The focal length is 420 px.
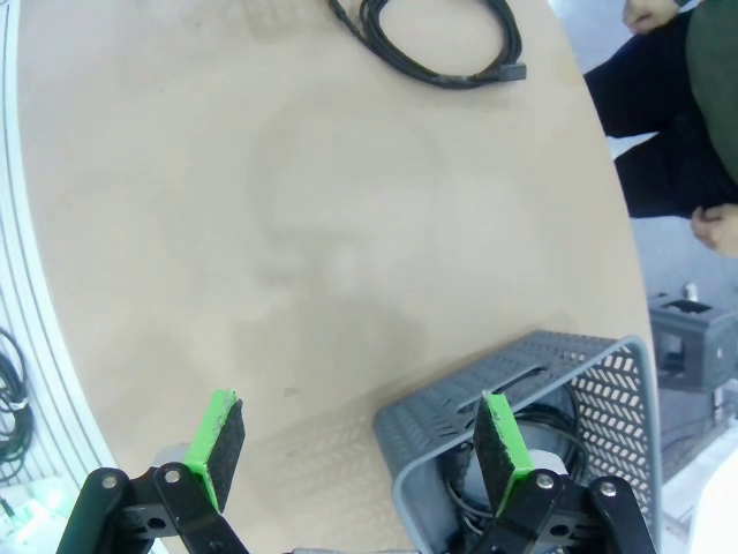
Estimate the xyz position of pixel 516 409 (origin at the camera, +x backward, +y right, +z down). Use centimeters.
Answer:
(-25.5, 9.6, 8.0)

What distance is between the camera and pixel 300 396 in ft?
1.166

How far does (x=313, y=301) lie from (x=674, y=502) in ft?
6.503

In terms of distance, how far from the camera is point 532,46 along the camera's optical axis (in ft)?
1.248

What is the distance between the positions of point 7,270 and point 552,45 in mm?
747

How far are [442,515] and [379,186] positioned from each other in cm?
32.7

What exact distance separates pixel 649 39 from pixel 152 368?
84.4cm

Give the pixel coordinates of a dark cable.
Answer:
(580, 450)

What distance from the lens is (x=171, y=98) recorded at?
0.322 metres

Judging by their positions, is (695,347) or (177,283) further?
(695,347)

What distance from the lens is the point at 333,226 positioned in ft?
1.161

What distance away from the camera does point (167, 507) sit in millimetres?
76

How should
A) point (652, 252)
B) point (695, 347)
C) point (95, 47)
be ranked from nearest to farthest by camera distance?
point (95, 47)
point (695, 347)
point (652, 252)

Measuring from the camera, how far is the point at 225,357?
0.343m

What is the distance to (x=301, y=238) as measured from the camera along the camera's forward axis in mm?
350

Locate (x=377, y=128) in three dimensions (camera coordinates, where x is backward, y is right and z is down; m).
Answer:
(-0.356, 0.007, -0.141)

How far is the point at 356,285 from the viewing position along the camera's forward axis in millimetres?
360
